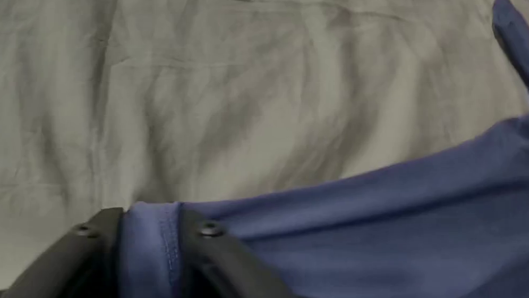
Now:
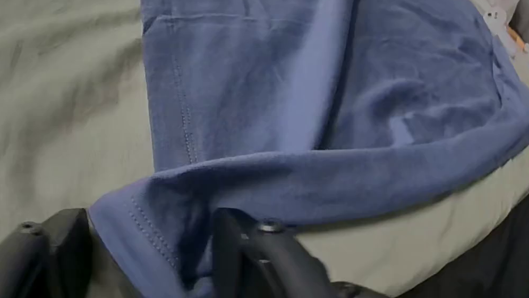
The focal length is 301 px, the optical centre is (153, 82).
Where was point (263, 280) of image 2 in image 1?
on the gripper
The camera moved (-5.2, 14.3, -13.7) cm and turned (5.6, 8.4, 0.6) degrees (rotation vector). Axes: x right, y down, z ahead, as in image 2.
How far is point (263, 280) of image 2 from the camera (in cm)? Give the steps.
Match in image 1: it moves with the camera, so can't triangulate
Depth ≈ 7.1 cm
